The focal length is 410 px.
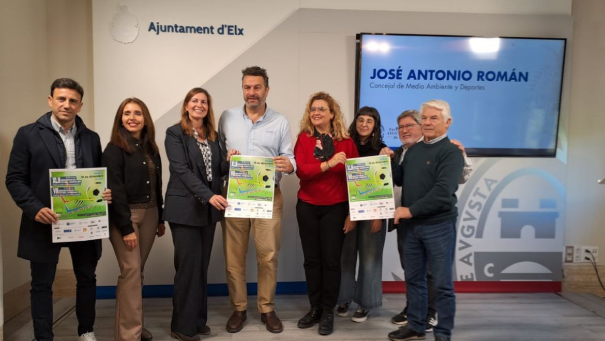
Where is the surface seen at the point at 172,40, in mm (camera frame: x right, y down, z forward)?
(-1154, -1156, 3639)

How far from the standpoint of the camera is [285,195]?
3.81 meters

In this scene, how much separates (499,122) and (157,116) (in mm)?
3156

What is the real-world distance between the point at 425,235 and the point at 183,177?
1.61 metres

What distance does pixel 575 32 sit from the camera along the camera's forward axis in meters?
3.97

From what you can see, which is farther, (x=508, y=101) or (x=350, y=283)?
(x=508, y=101)

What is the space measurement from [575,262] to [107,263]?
447 centimetres

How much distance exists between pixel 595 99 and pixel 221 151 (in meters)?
3.65

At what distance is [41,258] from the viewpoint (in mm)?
2395

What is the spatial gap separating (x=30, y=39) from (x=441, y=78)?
3560 millimetres

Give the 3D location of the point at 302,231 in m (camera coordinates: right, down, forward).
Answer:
(0.00, 0.45, 3.01)

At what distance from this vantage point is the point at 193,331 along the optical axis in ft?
9.21

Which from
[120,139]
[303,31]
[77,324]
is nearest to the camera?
[120,139]

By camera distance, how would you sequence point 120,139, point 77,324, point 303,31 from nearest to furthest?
point 120,139
point 77,324
point 303,31

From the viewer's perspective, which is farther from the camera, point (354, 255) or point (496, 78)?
point (496, 78)

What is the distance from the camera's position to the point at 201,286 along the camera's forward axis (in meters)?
2.87

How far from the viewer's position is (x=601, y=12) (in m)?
3.99

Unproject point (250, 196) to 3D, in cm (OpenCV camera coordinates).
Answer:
(-35, 18, 279)

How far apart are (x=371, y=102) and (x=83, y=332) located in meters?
2.88

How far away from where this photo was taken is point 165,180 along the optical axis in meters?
3.73

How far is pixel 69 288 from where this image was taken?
3.77 m

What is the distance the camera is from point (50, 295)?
251cm

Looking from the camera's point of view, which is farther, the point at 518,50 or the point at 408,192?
the point at 518,50
